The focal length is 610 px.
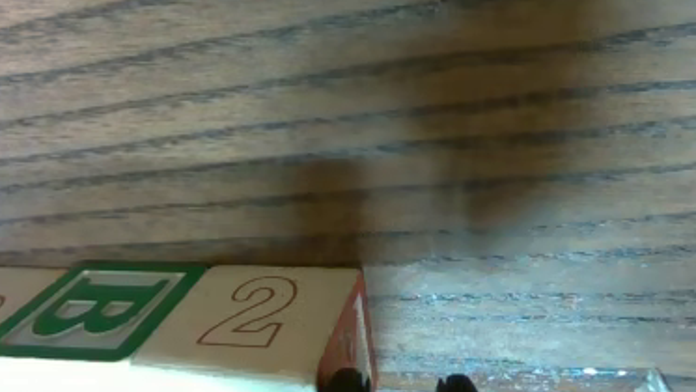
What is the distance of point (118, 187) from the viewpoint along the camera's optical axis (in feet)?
0.397

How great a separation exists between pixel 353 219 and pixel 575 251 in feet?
0.131

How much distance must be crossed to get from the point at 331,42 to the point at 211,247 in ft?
0.157

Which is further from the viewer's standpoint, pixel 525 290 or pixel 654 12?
pixel 525 290

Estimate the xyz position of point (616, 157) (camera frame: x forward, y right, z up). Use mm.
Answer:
(94, 44, 6)

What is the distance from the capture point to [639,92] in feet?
0.291

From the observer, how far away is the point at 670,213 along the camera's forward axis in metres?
0.095

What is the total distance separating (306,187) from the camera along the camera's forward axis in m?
0.111

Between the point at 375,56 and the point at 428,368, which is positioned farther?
the point at 428,368

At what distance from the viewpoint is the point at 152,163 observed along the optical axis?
117mm

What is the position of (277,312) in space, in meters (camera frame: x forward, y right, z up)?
(0.105, -0.012, -0.020)

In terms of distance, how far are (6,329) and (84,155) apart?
3.3cm

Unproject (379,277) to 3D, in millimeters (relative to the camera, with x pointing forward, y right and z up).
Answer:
(115, 6, -15)

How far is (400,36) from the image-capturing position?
0.311 feet

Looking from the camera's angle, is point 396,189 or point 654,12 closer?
point 654,12

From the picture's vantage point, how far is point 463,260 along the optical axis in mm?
109

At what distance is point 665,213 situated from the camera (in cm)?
9.6

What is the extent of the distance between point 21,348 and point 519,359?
87 millimetres

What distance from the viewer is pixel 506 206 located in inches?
4.03

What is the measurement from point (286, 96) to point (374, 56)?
0.056 feet
